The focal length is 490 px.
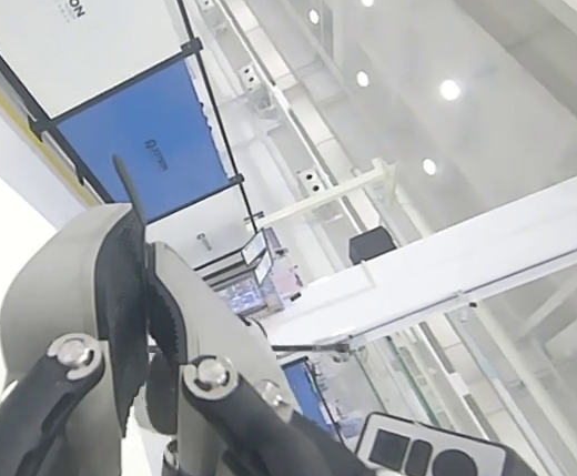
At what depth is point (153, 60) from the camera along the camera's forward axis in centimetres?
199.5

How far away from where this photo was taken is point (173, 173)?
2.514 m

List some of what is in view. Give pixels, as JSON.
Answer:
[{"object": "black zip tie", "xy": [132, 195]}]

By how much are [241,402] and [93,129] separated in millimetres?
2251

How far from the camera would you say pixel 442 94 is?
479.8 cm

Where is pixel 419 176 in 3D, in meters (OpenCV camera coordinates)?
(1.110, -0.597, 5.277)

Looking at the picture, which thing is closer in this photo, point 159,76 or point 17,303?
point 17,303

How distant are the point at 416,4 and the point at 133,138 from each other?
339.0 centimetres

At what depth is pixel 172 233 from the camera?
2.873 meters

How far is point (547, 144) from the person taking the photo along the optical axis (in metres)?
4.344

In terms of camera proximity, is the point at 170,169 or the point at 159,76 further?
the point at 170,169

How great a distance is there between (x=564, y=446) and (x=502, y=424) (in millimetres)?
421

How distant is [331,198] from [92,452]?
4.958m

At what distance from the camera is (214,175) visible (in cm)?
266.4

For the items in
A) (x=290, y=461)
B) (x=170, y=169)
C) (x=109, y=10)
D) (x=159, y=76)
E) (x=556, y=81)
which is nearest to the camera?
(x=290, y=461)

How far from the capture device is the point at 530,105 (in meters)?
4.347

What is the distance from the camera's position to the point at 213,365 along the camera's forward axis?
91 mm

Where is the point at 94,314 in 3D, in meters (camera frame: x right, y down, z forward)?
(-0.041, 0.016, 0.097)
